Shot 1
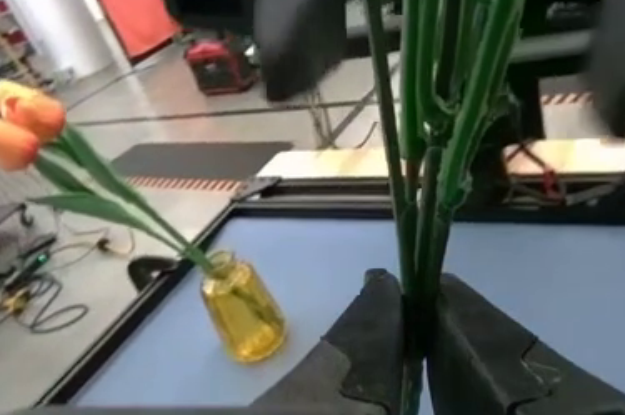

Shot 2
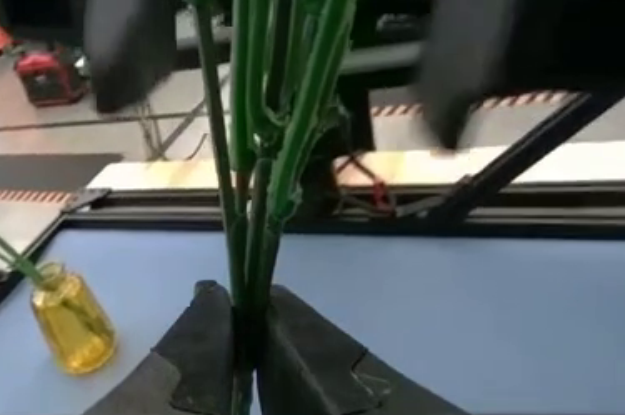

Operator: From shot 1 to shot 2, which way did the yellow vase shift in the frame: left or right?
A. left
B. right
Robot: A.
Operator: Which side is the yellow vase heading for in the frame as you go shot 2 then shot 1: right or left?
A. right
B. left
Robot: A.
